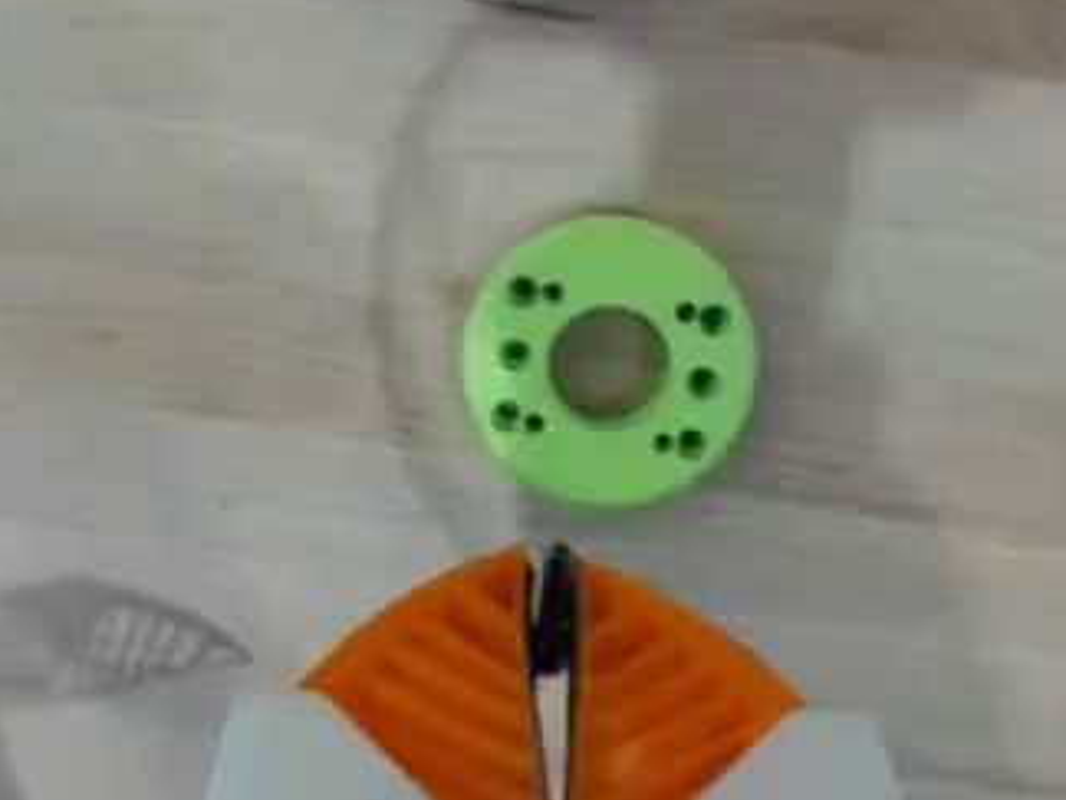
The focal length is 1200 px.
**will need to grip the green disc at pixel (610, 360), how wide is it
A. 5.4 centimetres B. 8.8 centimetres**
B

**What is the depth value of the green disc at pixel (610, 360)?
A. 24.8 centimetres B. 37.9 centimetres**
B

